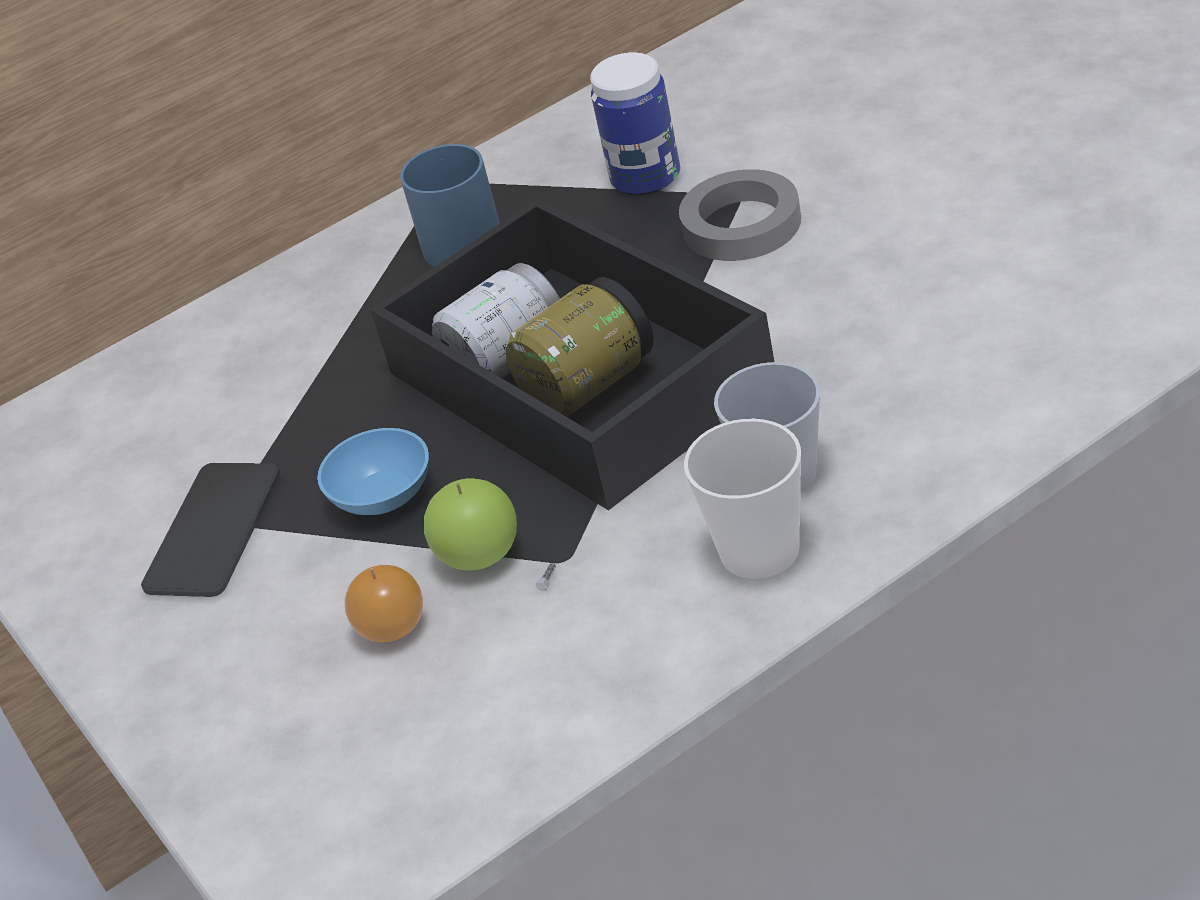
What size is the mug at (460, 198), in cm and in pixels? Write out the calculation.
True size ≈ 7.8 cm
Edges: (411, 213), (490, 190)
Size in the image = √((490 − 411)² + (213 − 190)²) = 82 px
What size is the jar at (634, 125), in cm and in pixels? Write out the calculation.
True size ≈ 13.6 cm
Edges: (620, 54), (648, 193)
Size in the image = √((648 − 620)² + (193 − 54)²) = 142 px
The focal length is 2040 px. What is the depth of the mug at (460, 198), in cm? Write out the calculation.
Distance = focal length × true size ÷ size in the image = 2040 × 7.8 ÷ 82 = 194.0 cm
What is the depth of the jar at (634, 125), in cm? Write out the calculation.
Distance = focal length × true size ÷ size in the image = 2040 × 13.6 ÷ 142 = 195.4 cm
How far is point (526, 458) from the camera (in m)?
1.74
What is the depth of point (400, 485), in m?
1.74
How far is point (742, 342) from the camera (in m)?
1.70
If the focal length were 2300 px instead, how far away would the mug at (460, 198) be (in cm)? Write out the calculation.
Distance = focal length × true size ÷ size in the image = 2300 × 7.8 ÷ 82 = 218.8 cm
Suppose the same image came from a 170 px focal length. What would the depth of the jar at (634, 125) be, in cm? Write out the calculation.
Distance = focal length × true size ÷ size in the image = 170 × 13.6 ÷ 142 = 16.3 cm
